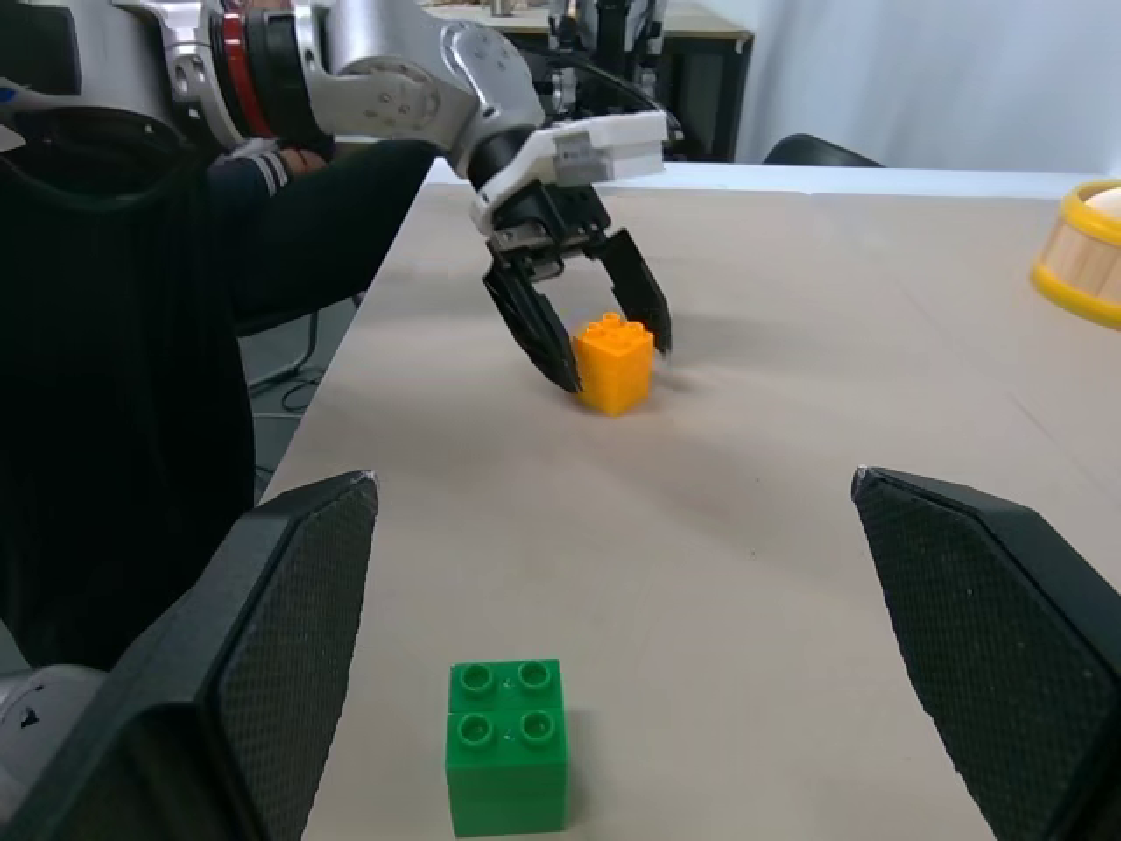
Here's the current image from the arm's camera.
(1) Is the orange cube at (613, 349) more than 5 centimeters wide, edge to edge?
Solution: No.
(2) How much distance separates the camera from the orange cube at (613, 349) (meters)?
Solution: 0.324 meters.
